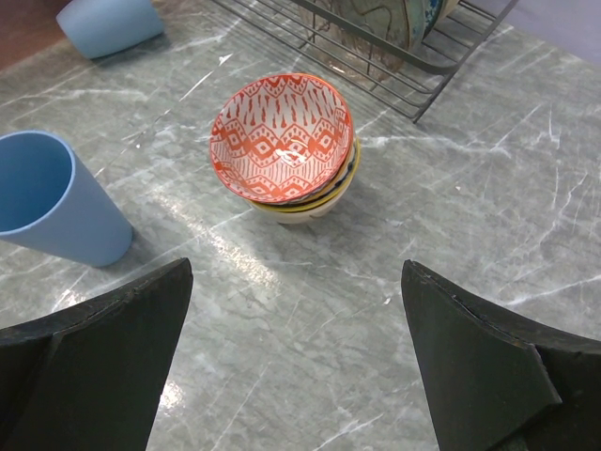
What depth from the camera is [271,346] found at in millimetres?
345

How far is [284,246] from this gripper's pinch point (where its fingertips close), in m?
0.234

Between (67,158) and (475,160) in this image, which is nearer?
(67,158)

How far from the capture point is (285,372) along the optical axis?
336 mm

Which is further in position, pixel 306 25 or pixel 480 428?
pixel 306 25

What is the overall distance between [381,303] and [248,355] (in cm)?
13.6

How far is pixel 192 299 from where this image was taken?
361 millimetres

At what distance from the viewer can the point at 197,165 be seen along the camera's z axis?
41.9 cm

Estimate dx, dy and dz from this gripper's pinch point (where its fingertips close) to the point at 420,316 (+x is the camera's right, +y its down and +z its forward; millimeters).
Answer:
(44, 13, -24)

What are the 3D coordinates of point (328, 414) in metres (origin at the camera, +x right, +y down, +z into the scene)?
(0.018, 0.168, 0.323)

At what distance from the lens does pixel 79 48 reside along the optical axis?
0.444 meters

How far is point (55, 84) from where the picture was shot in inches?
18.37

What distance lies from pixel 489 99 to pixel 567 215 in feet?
0.548

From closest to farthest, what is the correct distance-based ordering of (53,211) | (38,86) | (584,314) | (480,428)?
(480,428) → (53,211) → (584,314) → (38,86)

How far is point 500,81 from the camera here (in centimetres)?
46.7

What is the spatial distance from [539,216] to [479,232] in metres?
0.072

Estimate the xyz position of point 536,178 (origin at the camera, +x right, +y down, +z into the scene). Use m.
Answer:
(0.259, -0.051, 0.413)

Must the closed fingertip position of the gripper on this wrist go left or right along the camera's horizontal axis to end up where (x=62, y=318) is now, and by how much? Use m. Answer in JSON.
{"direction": "left", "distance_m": 0.053}

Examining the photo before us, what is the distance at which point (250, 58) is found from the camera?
48.1 cm

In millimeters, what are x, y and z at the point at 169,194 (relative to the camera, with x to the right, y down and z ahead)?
(-152, -32, 406)

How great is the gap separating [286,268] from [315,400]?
0.125 meters

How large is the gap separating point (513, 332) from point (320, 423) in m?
0.288

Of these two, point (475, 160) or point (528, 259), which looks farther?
point (475, 160)

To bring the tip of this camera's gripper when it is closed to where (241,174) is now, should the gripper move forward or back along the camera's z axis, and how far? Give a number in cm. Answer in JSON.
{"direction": "forward", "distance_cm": 17.9}

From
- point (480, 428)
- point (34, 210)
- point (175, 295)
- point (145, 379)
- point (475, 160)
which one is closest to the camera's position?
point (480, 428)

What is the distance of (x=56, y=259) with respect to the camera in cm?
37.7

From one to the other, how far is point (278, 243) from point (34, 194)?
224 millimetres
